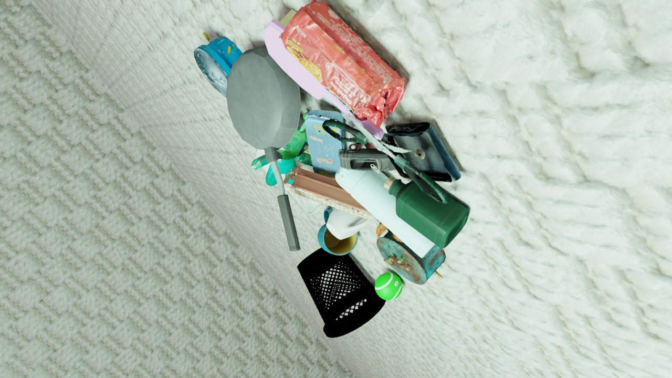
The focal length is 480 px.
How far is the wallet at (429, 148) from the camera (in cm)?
66.8
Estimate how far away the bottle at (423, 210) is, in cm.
73.0
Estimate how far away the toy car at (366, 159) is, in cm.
74.8
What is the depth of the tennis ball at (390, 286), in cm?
114.4
